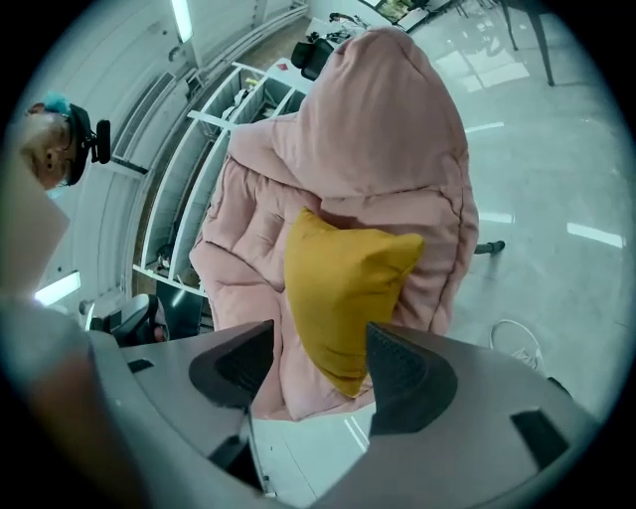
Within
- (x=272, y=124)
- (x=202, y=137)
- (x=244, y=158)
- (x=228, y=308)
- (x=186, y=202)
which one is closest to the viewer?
(x=272, y=124)

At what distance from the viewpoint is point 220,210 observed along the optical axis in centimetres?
55.2

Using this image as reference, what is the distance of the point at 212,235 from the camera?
57.6 cm

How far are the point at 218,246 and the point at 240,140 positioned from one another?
0.44 meters

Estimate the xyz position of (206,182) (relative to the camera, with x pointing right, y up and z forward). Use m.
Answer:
(-1.414, 0.878, 1.554)

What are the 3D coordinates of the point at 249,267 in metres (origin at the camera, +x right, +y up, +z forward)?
(-0.270, -0.065, 0.567)

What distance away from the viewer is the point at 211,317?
2025 mm

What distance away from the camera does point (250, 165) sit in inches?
19.96

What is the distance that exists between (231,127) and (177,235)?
1.41 m

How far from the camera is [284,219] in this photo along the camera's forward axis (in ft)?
1.76

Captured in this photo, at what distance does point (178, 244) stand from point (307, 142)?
200.2cm

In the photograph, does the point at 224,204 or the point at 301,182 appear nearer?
the point at 301,182

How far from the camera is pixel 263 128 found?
0.35 metres

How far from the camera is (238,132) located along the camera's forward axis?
1.461 ft

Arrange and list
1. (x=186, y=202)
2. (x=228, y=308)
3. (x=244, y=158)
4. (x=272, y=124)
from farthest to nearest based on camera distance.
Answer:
(x=186, y=202), (x=244, y=158), (x=228, y=308), (x=272, y=124)

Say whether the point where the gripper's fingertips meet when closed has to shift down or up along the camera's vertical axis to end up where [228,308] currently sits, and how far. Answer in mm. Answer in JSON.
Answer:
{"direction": "down", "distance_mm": 119}

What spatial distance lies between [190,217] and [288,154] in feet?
6.24

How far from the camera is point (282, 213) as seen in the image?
52.3 centimetres

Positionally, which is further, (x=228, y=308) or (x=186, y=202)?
(x=186, y=202)

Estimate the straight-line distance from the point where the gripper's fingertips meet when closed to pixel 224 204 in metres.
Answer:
0.63

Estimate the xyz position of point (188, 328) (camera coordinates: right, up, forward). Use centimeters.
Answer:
(-207.1, -123.2, 180.9)

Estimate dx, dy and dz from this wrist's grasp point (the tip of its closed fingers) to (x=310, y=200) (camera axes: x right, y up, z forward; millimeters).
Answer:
(-16, 214, 351)

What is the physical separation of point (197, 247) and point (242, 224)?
0.28 meters

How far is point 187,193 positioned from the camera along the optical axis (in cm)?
180.1

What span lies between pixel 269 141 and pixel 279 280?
44.1 cm

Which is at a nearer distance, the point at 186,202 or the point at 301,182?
the point at 301,182
